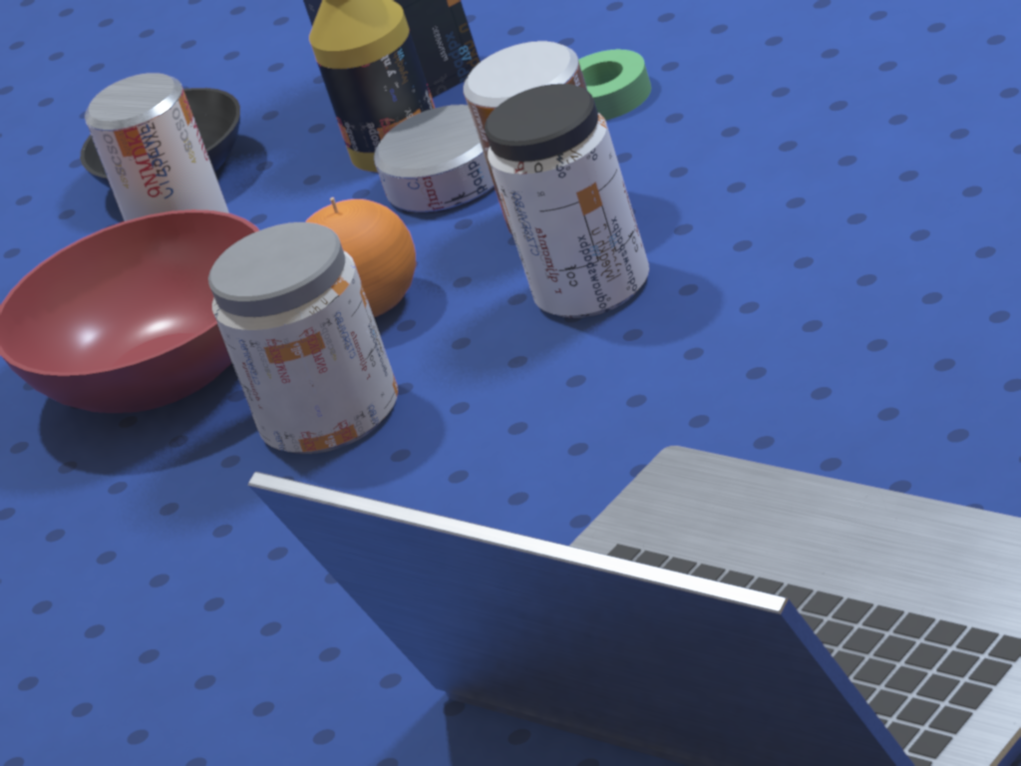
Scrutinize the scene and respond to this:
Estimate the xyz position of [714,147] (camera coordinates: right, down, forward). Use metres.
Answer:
(0.131, -0.152, 2.289)

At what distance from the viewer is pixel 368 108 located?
235.6cm

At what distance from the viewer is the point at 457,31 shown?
2.440m

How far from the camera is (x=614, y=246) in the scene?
2137 millimetres

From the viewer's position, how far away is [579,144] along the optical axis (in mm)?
2103

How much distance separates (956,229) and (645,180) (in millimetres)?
238

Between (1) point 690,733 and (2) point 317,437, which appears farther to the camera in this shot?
(2) point 317,437

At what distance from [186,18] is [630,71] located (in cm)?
44.5

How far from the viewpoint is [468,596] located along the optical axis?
68.02 inches

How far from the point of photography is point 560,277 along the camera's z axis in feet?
7.024

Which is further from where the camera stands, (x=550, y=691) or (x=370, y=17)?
(x=370, y=17)

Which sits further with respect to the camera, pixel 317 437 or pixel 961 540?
pixel 317 437

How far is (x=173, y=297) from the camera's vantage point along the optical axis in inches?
90.06

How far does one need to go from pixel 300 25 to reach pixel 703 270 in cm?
54.6

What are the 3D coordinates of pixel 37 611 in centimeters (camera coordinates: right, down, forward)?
(-27.4, 13.2, 206.0)

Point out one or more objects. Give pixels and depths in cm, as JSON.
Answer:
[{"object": "can", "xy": [152, 148], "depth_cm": 228.3}, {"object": "bowl", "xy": [124, 313], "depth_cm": 228.8}]

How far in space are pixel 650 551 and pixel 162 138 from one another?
530 mm

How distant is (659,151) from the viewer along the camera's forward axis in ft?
7.559
